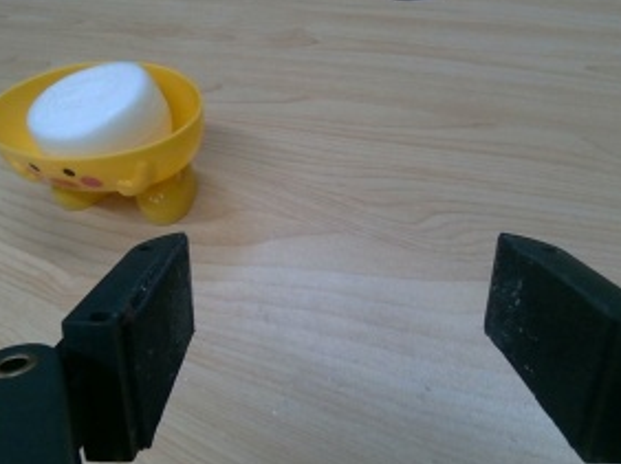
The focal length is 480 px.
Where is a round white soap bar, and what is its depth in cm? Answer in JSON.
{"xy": [97, 113], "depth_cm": 21.9}
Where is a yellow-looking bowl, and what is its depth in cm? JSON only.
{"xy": [144, 172], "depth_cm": 22.0}
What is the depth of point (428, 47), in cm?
31.7
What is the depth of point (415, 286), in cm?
21.1
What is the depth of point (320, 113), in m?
0.29
